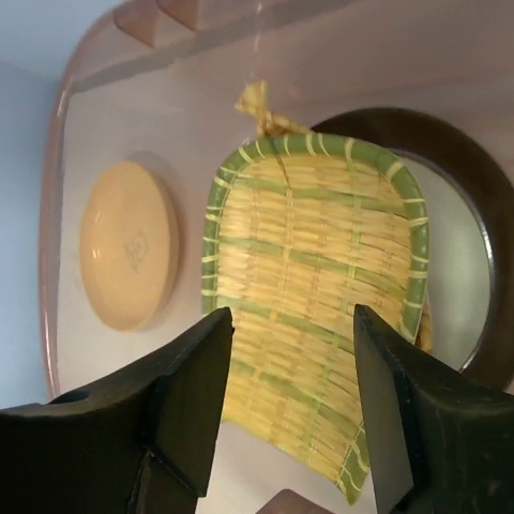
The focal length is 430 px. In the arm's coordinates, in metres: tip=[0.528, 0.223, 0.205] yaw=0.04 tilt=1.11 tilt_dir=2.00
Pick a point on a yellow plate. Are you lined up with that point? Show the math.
Yellow plate: at (130, 235)
Where the gripper would land, going straight down: (404, 309)
Gap right in the picture: about -0.385 m
Gap up in the picture: about 0.091 m
Picture right, in the arm's axes = (cos(yaw), sin(yaw)) = (cos(0.04), sin(0.04)) = (0.999, 0.040)
Picture up, in the arm's axes = (-sin(yaw), cos(yaw)) = (-0.040, 0.999)
Move = gap right * picture right + gap up * picture up = -0.385 * (0.999, 0.040) + 0.091 * (-0.040, 0.999) = (-0.388, 0.076) m
Goal = tip + move = (0.528, 0.223) + (-0.388, 0.076) = (0.140, 0.299) m
Distance to move = sqrt((-0.388)^2 + 0.076^2) = 0.395 m
Lined up (within 0.02 m)? 0.395 >= 0.02, so no
